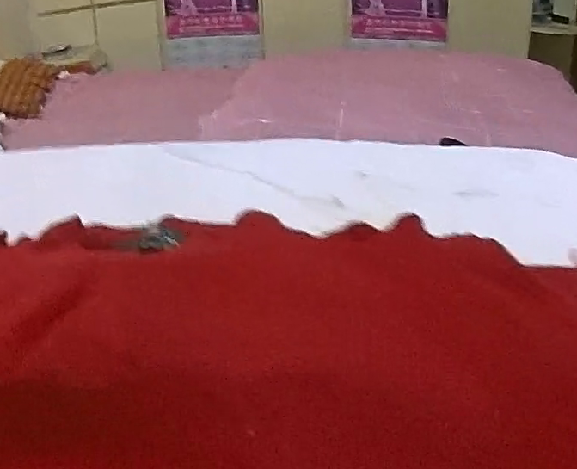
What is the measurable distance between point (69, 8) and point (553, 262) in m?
2.659

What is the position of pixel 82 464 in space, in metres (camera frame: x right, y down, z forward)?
(-0.069, 0.074, 0.195)

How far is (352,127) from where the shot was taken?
126.3cm

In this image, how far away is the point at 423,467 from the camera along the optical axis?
0.610 feet

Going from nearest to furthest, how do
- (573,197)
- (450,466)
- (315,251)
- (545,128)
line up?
(450,466) → (315,251) → (573,197) → (545,128)

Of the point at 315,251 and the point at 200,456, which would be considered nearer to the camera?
the point at 200,456

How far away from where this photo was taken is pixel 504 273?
0.935 ft

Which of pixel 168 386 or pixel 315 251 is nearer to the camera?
pixel 168 386

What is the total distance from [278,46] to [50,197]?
2.275m

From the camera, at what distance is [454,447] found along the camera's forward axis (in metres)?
0.195

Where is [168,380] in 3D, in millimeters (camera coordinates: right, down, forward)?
(-43, 51, 222)

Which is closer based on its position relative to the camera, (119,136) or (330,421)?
(330,421)

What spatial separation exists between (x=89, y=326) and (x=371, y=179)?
0.811ft

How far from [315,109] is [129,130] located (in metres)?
0.477

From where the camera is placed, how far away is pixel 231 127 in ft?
4.268

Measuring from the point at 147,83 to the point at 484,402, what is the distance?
196.0 centimetres

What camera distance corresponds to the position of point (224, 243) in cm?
33.9

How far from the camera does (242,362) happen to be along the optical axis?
232 mm

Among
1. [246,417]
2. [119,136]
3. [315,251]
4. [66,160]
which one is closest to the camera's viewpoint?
[246,417]

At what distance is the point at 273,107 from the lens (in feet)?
4.666

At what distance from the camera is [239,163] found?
0.478m

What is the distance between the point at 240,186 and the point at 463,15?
2.329 meters

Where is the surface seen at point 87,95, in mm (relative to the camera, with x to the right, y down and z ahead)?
(-636, -463, 1964)
